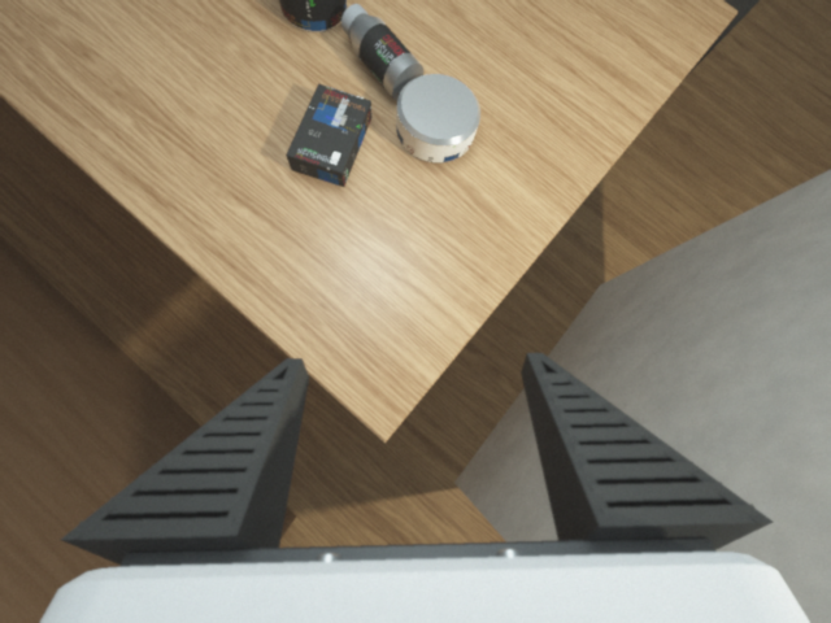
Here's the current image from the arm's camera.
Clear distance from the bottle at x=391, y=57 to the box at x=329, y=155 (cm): 2.6
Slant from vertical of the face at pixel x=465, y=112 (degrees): 90
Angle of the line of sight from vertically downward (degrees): 15
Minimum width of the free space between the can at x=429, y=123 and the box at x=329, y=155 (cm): 2.6
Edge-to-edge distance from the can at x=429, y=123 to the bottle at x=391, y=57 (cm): 0.6
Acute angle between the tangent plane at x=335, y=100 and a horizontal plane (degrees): 0
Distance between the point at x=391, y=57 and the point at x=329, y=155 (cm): 12.0
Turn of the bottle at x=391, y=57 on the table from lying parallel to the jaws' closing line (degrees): 53
